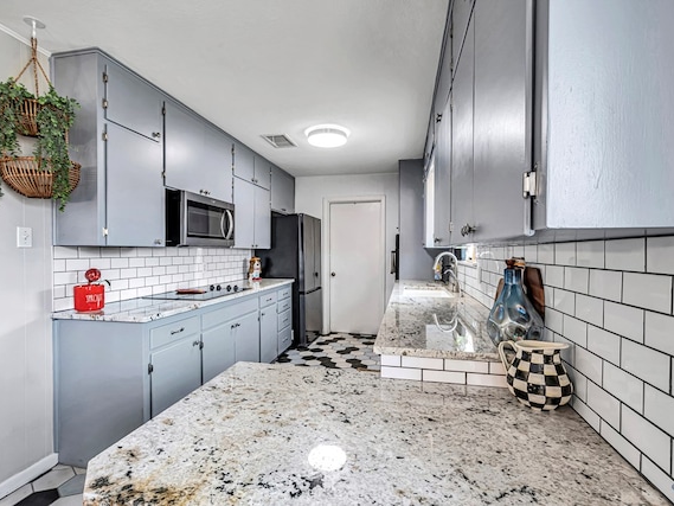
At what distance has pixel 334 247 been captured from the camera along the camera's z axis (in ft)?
17.1

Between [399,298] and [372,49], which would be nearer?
[372,49]

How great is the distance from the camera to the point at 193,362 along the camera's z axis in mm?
2384

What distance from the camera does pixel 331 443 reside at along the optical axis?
2.47 ft

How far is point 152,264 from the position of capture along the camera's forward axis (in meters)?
2.85

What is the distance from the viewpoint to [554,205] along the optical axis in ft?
1.57

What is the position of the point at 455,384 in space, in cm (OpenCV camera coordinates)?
(37, 41, 112)

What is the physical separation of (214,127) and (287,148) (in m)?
0.86

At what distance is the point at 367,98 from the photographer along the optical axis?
2.60 m

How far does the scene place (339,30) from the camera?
1810mm

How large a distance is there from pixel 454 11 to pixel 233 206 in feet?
8.21

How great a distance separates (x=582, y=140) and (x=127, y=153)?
2.39 meters

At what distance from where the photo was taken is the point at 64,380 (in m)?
2.05

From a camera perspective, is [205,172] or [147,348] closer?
[147,348]

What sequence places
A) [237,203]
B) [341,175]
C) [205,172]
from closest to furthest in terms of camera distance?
1. [205,172]
2. [237,203]
3. [341,175]

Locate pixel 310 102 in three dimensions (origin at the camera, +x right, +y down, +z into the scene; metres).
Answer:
(-0.19, -1.11, 2.64)

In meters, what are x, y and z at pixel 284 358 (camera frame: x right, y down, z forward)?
(-0.58, 1.18, 4.02)

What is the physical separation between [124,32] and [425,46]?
5.12 ft

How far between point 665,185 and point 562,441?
57cm

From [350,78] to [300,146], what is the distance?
4.92ft

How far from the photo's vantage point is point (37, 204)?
195 cm

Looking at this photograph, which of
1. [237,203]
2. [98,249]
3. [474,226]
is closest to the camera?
[474,226]
